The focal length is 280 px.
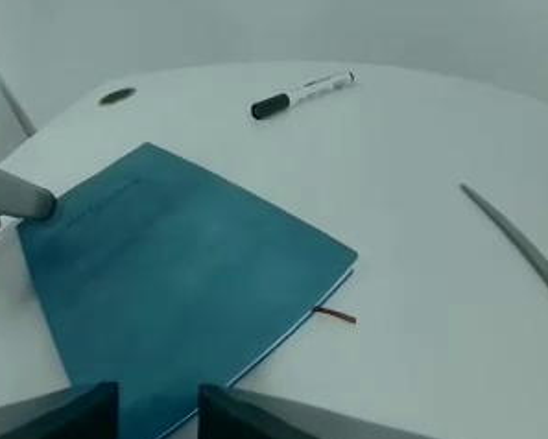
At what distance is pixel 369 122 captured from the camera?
28.2cm

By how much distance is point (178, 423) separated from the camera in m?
0.106

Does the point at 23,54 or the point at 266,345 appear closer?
the point at 266,345

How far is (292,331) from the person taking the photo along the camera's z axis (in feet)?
0.441

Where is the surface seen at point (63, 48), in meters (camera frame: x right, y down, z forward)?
(-0.585, -0.560, 0.624)

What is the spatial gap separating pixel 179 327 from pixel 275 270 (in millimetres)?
57

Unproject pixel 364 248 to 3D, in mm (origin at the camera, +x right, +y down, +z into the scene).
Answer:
(54, 16, 176)

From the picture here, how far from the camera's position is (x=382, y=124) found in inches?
11.03

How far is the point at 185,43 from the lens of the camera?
0.603 m

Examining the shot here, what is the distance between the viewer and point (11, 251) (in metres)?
0.162

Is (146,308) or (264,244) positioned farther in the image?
(264,244)

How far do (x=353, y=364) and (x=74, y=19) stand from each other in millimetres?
954

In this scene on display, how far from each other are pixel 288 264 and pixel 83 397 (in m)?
0.114

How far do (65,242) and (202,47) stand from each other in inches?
24.32

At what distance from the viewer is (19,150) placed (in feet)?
1.004

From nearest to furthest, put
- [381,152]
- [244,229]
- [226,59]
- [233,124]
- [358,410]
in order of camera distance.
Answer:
[358,410], [244,229], [381,152], [233,124], [226,59]

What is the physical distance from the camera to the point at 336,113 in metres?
0.296

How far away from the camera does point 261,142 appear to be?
0.258m

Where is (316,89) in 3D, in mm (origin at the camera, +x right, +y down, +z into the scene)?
(53, -142, 315)

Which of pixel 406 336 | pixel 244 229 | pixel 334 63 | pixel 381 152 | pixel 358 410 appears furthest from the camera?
pixel 334 63

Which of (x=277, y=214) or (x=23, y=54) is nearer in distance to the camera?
(x=277, y=214)

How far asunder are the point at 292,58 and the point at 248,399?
25.81 inches

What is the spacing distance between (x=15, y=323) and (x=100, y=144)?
23.2 centimetres
